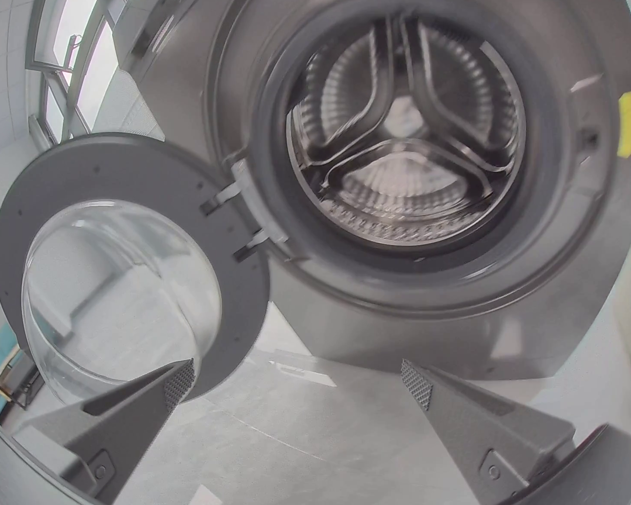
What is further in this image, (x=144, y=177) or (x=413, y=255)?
(x=413, y=255)

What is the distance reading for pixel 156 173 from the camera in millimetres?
214

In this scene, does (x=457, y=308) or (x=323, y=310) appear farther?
(x=323, y=310)

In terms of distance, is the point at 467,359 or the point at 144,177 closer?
the point at 144,177

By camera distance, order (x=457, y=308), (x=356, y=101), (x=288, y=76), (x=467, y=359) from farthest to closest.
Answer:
1. (x=356, y=101)
2. (x=467, y=359)
3. (x=457, y=308)
4. (x=288, y=76)

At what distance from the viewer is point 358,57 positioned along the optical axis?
349 mm

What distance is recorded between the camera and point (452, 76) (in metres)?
0.324

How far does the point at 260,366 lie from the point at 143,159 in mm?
644

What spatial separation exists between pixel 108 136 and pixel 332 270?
348mm

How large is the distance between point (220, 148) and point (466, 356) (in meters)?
0.518

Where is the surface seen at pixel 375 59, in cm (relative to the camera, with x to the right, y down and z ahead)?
(12.4, -36.8, 34.4)

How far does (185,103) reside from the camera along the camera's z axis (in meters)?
0.226

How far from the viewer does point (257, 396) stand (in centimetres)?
55.8

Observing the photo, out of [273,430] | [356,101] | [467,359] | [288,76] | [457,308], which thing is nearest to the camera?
[288,76]

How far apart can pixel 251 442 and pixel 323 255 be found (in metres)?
0.518

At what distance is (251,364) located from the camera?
0.661 metres

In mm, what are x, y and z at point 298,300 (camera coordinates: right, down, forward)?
(-33, 93, 423)

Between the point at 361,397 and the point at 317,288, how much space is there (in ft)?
1.018

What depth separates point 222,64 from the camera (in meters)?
0.183

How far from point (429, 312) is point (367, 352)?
0.637 feet

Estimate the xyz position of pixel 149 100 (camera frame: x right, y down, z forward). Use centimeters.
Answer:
(-23.9, -22.7, 23.6)

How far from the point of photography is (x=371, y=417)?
0.423 m

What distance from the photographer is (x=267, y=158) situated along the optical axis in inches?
9.89
